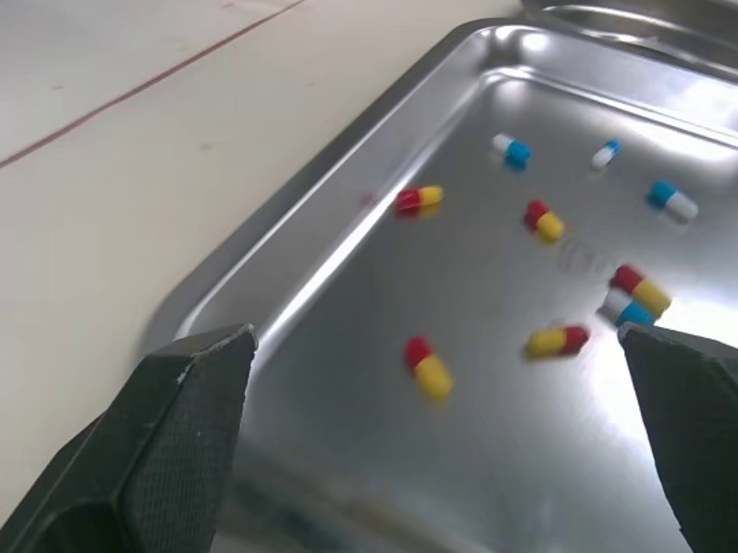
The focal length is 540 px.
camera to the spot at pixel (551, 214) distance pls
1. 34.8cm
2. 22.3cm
2
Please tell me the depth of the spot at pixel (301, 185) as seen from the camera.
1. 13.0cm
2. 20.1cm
2
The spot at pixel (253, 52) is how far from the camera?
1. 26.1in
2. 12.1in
2
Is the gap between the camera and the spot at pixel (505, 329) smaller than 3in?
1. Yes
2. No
2
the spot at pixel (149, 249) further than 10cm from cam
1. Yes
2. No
1
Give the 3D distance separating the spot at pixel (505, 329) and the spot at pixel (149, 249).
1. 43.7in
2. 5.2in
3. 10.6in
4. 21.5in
2
